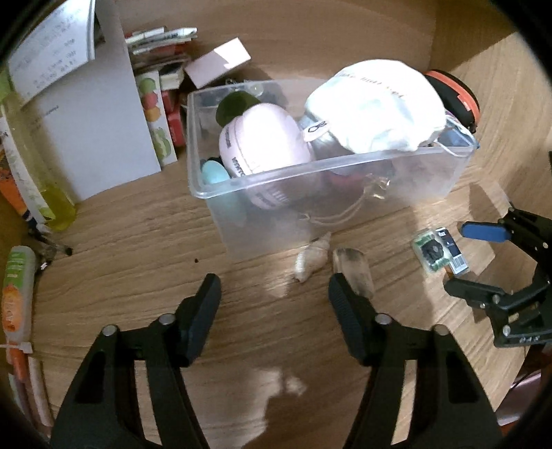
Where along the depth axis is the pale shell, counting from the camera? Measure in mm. 136 millimetres.
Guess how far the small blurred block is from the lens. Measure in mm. 130 millimetres.
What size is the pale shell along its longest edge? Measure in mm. 31 millimetres.
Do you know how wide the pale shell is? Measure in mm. 18 millimetres.
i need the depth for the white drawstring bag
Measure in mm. 107 millimetres.
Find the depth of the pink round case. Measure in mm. 97 millimetres.
